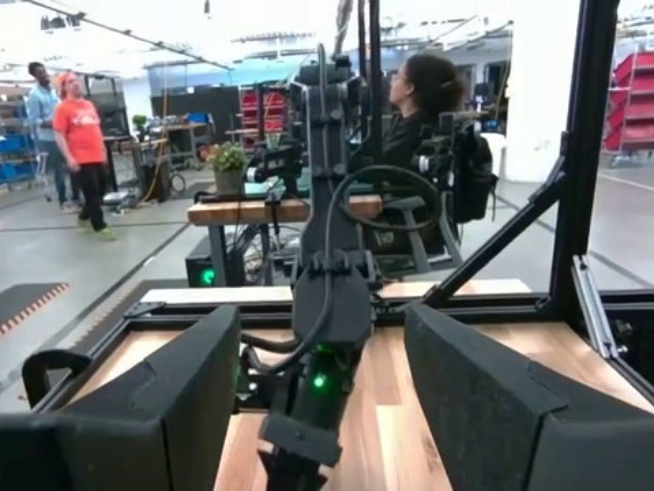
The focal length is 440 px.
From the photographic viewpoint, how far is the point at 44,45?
483.7 centimetres

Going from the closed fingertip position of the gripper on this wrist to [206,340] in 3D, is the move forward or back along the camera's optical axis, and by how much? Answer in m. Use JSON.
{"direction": "back", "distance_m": 0.030}

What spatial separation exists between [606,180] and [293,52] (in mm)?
3907

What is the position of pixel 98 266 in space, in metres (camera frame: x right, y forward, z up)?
(-1.897, 3.499, -0.176)

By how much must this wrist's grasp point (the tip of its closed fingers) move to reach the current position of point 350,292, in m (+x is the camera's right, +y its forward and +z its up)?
(0.018, 0.238, -0.017)

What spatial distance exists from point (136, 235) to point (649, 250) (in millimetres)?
4320

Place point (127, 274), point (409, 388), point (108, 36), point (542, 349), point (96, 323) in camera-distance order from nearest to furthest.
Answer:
point (409, 388) → point (542, 349) → point (96, 323) → point (127, 274) → point (108, 36)

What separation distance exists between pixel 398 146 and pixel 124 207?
15.622 feet

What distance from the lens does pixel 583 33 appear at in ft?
2.024

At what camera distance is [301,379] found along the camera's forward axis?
37.9 cm

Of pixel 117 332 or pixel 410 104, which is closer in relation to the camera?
pixel 117 332

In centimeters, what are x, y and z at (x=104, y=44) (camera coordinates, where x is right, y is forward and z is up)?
(-262.4, 496.0, 236.8)

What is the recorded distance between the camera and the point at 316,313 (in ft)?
1.102

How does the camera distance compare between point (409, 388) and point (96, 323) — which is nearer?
point (409, 388)

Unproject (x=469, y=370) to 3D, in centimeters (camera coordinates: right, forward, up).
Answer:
(2.4, 7.8, -2.1)

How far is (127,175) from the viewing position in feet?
18.673

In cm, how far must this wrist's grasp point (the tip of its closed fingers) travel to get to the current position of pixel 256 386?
29.4

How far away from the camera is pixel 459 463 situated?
82 mm

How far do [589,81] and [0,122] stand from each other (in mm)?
6008

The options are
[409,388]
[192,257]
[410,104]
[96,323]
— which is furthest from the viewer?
[96,323]

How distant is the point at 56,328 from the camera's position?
251.2 cm

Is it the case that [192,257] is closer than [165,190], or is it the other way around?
[192,257]

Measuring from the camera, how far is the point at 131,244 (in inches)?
158.77

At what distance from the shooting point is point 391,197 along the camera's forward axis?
1854 mm

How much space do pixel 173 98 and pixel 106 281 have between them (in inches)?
116.39

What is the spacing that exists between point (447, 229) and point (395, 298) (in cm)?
116.8

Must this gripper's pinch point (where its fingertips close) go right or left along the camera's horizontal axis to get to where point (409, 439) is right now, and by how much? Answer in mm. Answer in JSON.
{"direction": "right", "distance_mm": 89}
